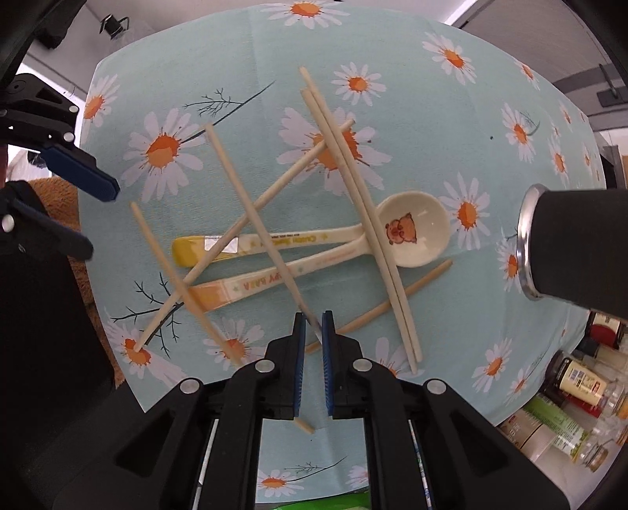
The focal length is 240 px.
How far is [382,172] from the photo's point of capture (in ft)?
0.44

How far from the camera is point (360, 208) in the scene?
12.6 centimetres

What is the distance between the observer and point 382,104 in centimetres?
12.8

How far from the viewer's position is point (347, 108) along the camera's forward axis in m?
0.13

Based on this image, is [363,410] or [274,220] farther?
[274,220]

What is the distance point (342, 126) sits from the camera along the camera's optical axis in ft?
0.42

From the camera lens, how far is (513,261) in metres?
0.16

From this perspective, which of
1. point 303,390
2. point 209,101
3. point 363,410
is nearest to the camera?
point 363,410

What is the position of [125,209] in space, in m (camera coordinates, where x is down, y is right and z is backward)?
(-0.033, -0.118, -0.117)

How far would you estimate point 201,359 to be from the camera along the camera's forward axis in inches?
5.30

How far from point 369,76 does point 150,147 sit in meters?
0.15

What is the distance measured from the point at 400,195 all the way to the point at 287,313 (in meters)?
0.09

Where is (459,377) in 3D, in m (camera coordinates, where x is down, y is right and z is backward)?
(0.102, 0.129, -0.163)

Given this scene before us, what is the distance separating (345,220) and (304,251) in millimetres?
29

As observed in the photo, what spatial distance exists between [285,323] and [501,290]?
0.18 m

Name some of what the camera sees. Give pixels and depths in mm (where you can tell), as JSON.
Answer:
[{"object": "spoons", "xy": [412, 232], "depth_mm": 130}, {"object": "cup", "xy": [568, 251]}]

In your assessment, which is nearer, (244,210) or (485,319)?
(244,210)

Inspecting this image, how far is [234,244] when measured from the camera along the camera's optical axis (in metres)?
0.12
